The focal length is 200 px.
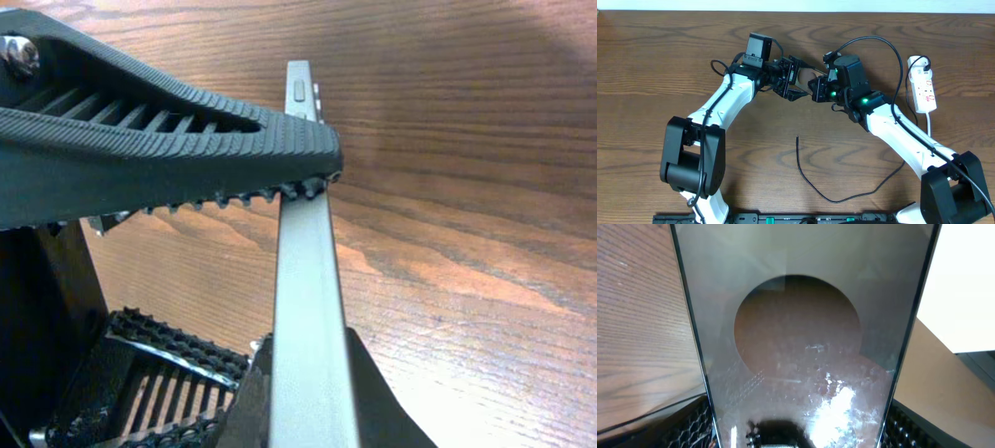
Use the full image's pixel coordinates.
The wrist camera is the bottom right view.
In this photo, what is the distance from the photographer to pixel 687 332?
0.23 metres

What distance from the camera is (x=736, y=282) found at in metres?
0.07

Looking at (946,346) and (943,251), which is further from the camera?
(946,346)

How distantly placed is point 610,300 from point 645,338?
0.06 metres

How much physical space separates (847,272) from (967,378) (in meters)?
0.91

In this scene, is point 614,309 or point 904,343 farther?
point 614,309

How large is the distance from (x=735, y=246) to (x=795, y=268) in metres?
0.02

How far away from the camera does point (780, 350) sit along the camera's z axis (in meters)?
0.08

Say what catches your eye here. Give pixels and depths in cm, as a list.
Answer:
- phone [802, 348]: 8.1 cm

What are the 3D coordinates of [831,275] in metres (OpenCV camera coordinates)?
(0.012, -0.021, 0.071)

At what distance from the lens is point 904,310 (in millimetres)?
74

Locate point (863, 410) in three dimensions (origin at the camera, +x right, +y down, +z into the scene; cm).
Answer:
(2.9, 3.3, 8.9)

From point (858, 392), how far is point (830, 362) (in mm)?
19

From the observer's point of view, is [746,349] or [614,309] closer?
[746,349]

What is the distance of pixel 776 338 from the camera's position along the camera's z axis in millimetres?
80

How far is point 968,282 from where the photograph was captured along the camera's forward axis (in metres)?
0.47

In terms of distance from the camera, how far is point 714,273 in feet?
0.24

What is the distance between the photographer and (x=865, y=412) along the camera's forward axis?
8.9 cm
